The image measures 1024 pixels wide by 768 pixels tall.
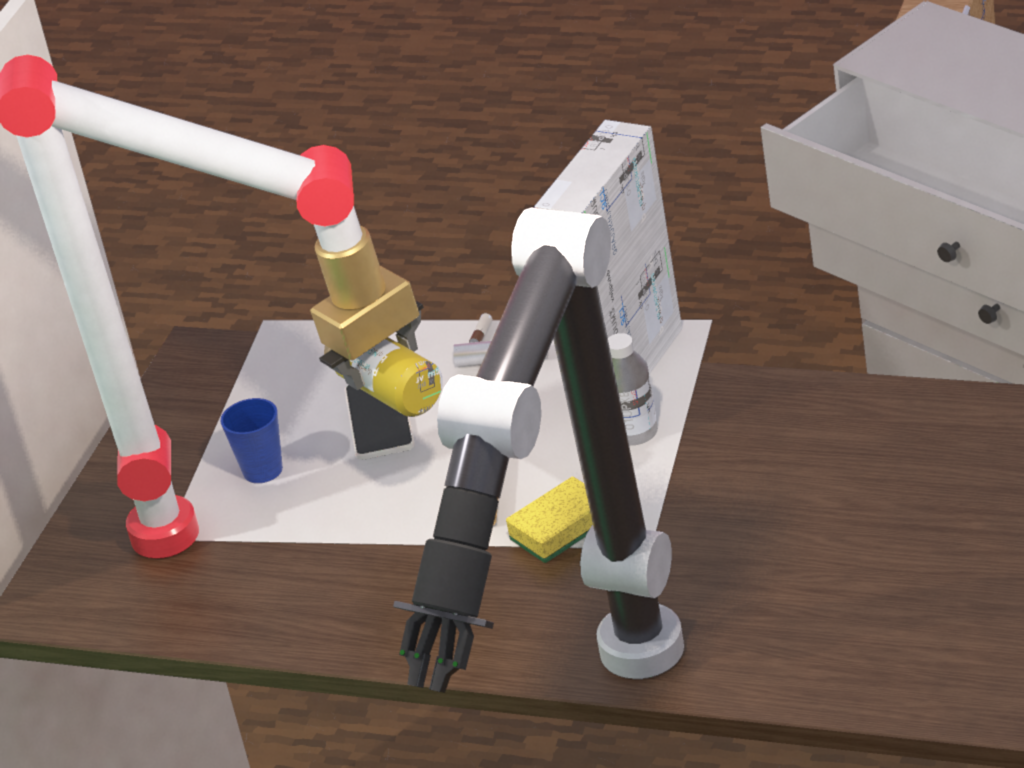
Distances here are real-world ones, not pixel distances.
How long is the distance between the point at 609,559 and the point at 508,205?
253.3cm

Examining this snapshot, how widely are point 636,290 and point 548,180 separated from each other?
2125 mm

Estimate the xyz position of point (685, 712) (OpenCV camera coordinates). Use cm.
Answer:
(17.8, 33.6, 327.2)

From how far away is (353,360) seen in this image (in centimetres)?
350.8

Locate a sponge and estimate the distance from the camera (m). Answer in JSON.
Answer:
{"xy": [552, 521], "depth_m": 3.501}

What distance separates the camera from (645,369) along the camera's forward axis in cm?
359.5

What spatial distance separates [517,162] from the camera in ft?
19.159

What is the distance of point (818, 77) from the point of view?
19.395 feet

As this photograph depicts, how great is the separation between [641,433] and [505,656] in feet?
1.217

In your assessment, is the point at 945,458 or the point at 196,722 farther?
the point at 196,722

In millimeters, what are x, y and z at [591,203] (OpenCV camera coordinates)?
(88, -199, 3527)

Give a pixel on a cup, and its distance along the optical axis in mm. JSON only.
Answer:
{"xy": [254, 438], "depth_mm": 3638}

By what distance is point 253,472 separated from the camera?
367.6cm

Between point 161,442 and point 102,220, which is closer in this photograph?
point 161,442

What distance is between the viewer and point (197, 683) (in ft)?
14.070

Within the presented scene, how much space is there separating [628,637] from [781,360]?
1.978 metres

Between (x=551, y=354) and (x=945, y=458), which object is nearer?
(x=945, y=458)

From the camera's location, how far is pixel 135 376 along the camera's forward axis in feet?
11.447

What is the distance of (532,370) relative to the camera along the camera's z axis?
291.9 cm
